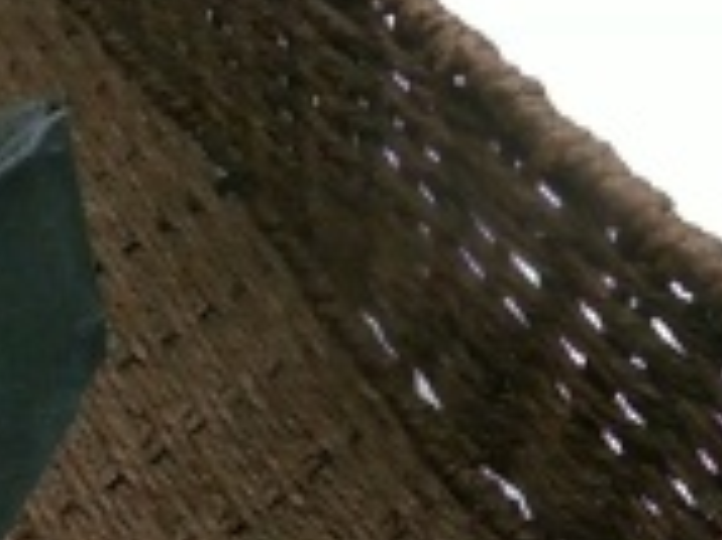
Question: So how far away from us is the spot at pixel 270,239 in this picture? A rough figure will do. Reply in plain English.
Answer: The distance between the lens and the spot at pixel 270,239 is 0.29 meters.

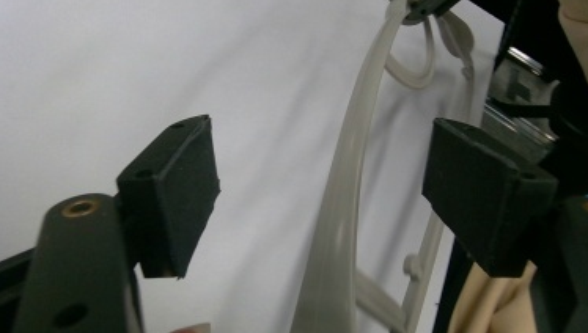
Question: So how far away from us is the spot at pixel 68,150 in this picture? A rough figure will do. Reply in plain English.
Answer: The distance between the lens and the spot at pixel 68,150 is 0.24 meters.

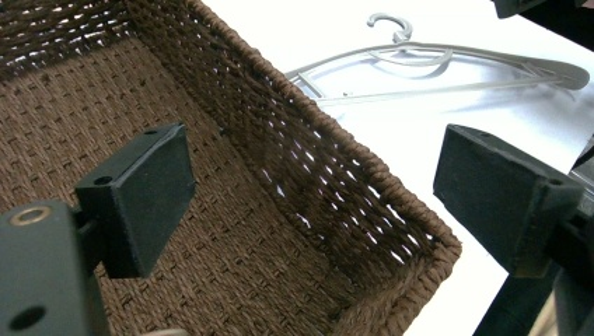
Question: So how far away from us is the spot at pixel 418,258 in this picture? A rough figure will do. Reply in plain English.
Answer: The distance between the lens and the spot at pixel 418,258 is 0.14 meters.

